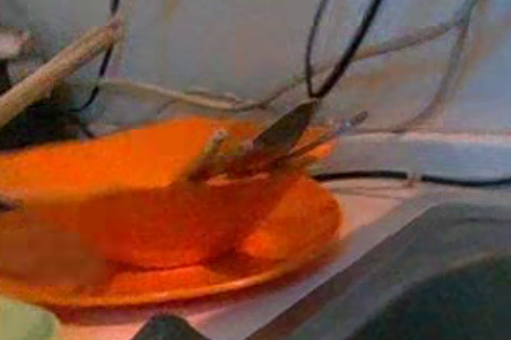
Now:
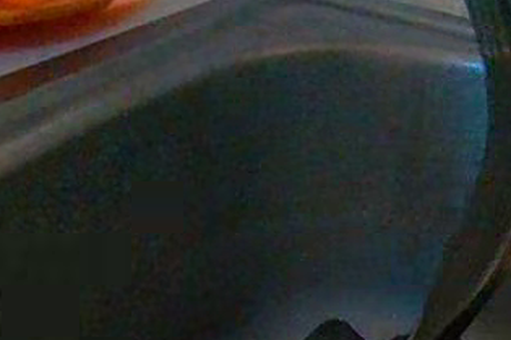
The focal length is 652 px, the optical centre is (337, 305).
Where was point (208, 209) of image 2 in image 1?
out of view
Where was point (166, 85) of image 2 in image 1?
[384, 304]
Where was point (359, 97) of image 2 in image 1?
out of view
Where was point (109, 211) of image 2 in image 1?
out of view
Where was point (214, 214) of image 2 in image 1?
out of view
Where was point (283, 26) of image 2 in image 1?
[454, 244]
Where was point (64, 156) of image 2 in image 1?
out of view
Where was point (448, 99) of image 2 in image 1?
out of view
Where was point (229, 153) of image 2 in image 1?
out of view
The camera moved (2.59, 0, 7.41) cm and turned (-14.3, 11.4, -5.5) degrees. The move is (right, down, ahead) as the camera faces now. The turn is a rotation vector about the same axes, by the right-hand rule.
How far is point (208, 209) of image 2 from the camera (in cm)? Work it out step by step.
Same point in image 1: out of view, so can't triangulate
Depth: about 26.8 cm
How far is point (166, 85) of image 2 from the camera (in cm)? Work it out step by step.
Same point in image 1: (384, 304)
Lens distortion: small
Corrected for the turn = (384, 304) rotated by (14.3, -11.4, 5.5) degrees = (261, 135)
Parallax in x = 261 - 166 = 95 px
Pixels from centre = 261 - 337 = -76 px
Depth = (focal length * move right - pixels from centre * move ahead) / parallax = (652 * 2.59 - (-76) * 7.41) / 95 = (1688.68 - (-563.16)) / 95 = 2251.84 / 95 = 23.7 cm
